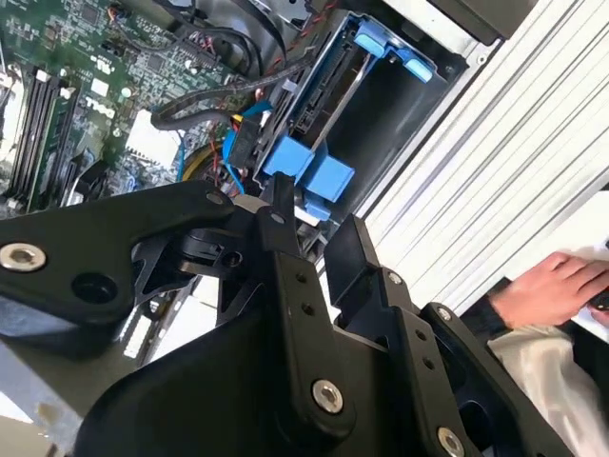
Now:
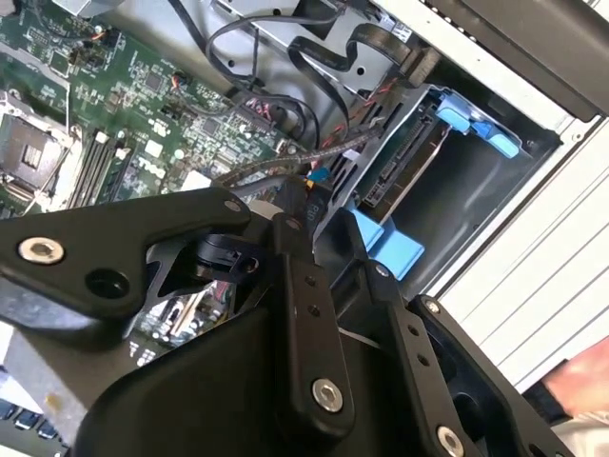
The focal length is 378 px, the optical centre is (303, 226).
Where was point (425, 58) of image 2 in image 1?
out of view
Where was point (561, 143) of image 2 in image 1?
[467, 66]
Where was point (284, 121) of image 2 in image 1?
[230, 55]
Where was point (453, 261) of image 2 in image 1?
[379, 182]
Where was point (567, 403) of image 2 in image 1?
[508, 317]
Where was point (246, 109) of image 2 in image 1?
[190, 44]
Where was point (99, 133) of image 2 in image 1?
[39, 72]
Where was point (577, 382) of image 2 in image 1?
[518, 299]
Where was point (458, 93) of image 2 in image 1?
[375, 19]
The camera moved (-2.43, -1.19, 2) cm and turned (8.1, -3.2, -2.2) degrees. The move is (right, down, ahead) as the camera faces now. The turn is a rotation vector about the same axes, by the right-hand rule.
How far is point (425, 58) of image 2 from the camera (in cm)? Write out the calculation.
In image 1: out of view, so can't triangulate
Depth ≈ 13.3 cm
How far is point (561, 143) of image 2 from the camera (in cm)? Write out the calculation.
In image 1: (467, 66)
Lens distortion: small
Without the rotation = (467, 66) rotated by (-8.1, 3.2, 2.2) degrees = (489, 129)
Shift in x = 489 - 561 = -72 px
Pixels from centre = 489 - 303 = 186 px
Depth = (focal length × move right - pixels from centre × move ahead) / shift = (378 × (-2.43) - 186 × 2) / (-72) = (-918.54 - 372) / (-72) = -1290.54 / (-72) = 17.9 cm
